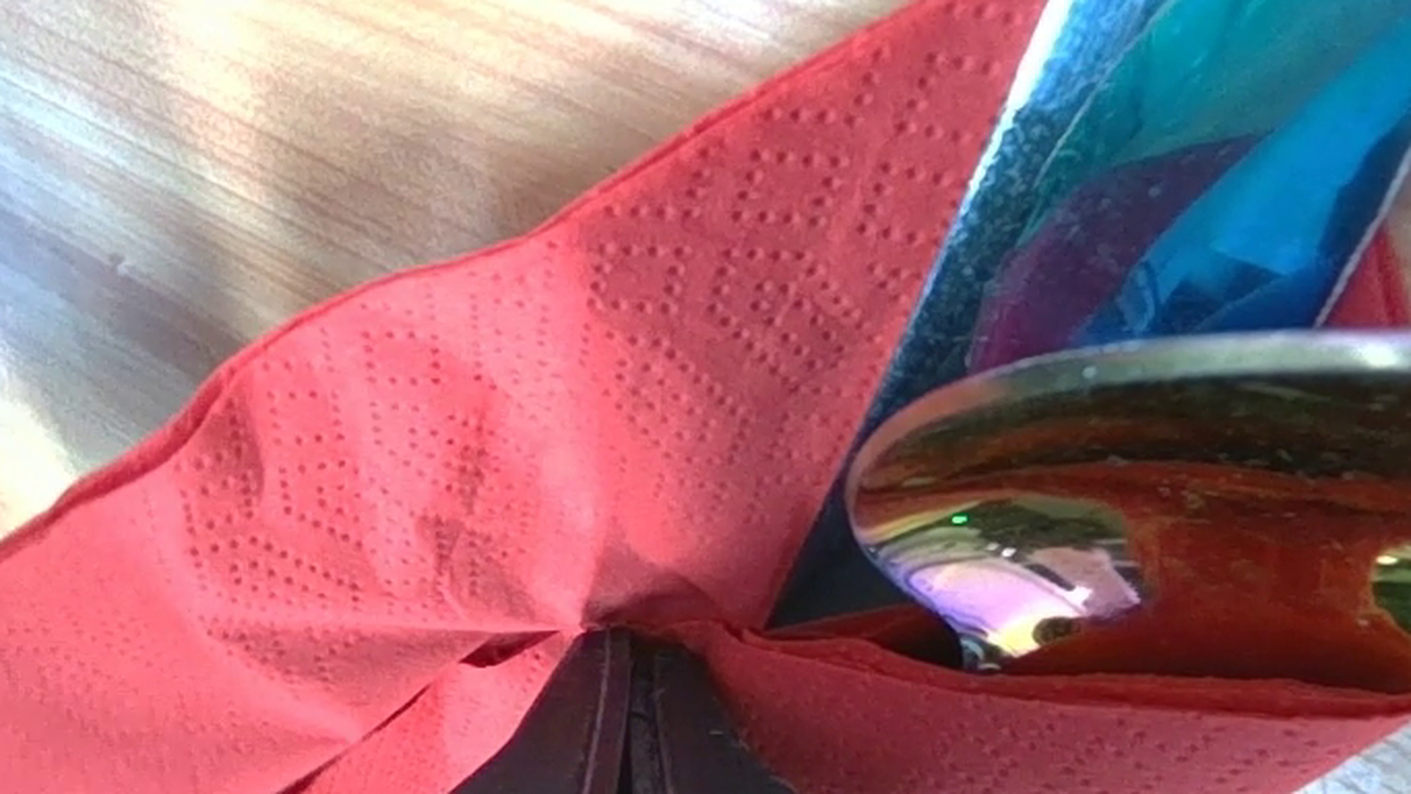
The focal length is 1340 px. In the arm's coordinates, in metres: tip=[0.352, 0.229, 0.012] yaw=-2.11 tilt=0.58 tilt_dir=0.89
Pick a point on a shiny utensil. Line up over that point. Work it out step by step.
Shiny utensil: pixel (1378, 509)
Where the gripper would land: (651, 642)
Error right in the picture ~ 0.058 m
Error up in the picture ~ 0.060 m
Picture right, in the arm's axes = (cos(yaw), sin(yaw)) = (cos(-2.11), sin(-2.11)) = (-0.513, -0.858)
Picture up, in the arm's axes = (-sin(yaw), cos(yaw)) = (0.858, -0.513)
Move = error right * picture right + error up * picture up = 0.058 * (-0.513, -0.858) + 0.060 * (0.858, -0.513) = (0.022, -0.081) m
Target = tip + move = (0.352, 0.229) + (0.022, -0.081) = (0.374, 0.148) m
Distance to move = sqrt(0.022**2 + (-0.081)**2) = 0.084 m
Already lined up (within 0.02 m)? 0.084 >= 0.02, so no
